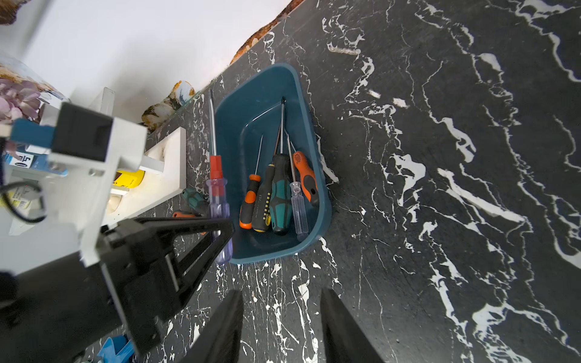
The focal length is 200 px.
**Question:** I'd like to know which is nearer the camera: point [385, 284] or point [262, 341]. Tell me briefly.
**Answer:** Should be point [385, 284].

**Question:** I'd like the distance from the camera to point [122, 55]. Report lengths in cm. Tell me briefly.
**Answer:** Roughly 43.7 centimeters from the viewpoint.

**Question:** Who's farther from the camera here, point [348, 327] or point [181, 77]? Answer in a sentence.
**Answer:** Point [181, 77] is further.

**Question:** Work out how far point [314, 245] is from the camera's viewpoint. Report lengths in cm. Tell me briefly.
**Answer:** Roughly 27.2 centimeters from the viewpoint.

